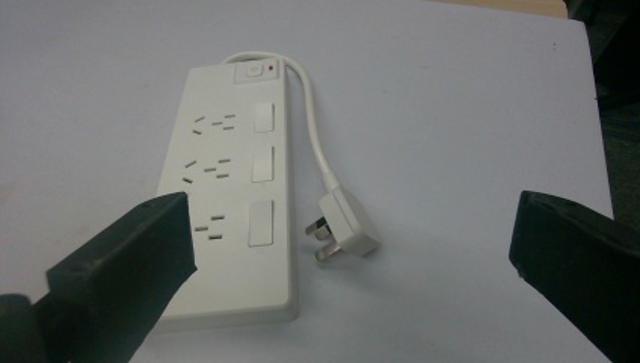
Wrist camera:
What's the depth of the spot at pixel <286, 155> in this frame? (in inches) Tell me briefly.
Estimated at 8.7 inches.
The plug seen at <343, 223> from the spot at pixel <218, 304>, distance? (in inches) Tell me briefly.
Roughly 3.0 inches.
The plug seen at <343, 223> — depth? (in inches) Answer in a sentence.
It's 7.0 inches away.
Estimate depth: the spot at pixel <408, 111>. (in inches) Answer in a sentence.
It's about 10.6 inches away.
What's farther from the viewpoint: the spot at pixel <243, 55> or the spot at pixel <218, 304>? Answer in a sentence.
That's the spot at pixel <243, 55>.
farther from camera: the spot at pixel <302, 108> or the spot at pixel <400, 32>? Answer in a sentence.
The spot at pixel <400, 32> is deeper.
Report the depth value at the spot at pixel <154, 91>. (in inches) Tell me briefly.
12.3 inches from the camera.
